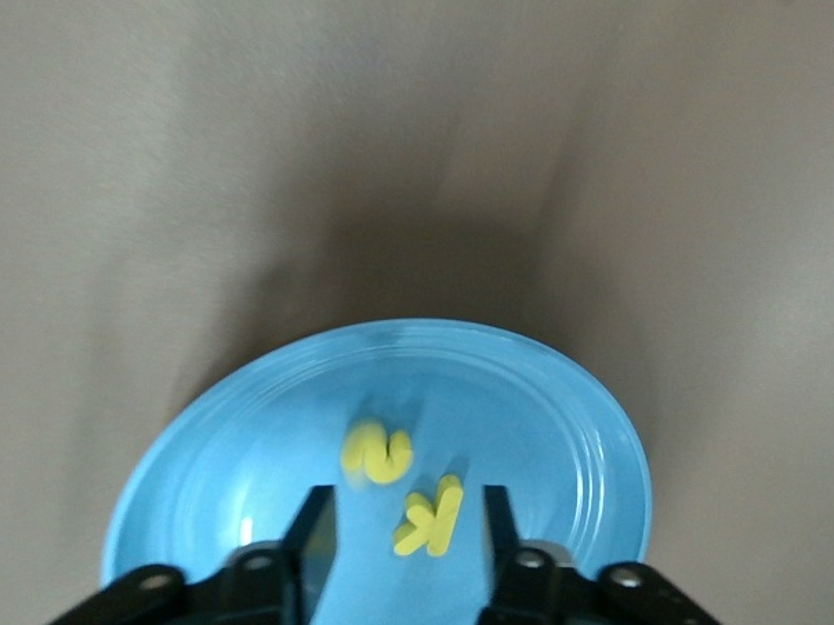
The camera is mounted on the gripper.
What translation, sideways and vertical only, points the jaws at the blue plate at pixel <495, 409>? Just 30mm to the right and 22mm up.
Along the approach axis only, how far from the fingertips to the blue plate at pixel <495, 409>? 42mm or so.
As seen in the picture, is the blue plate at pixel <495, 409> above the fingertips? Yes.
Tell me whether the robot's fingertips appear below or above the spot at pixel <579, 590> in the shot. The robot's fingertips appear above the spot at pixel <579, 590> in the shot.
